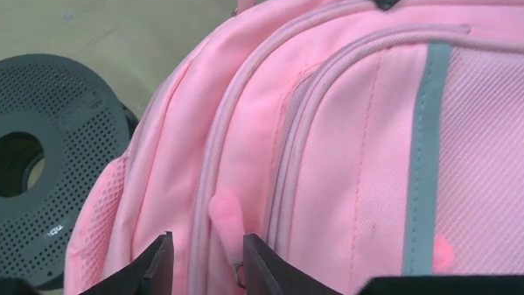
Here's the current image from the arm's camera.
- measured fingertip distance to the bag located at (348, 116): 74 millimetres
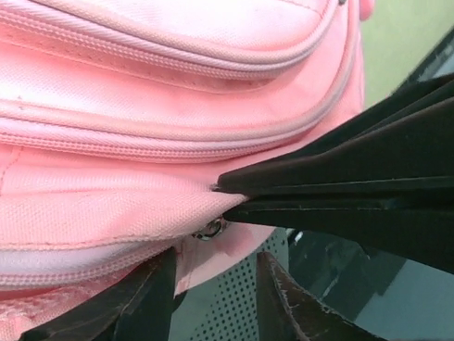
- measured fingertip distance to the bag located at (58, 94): 76 millimetres
